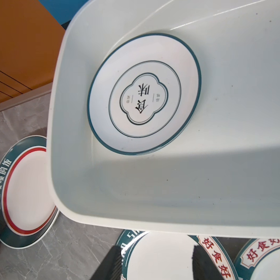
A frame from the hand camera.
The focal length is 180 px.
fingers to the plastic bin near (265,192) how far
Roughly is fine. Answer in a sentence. It measures 189 millimetres.
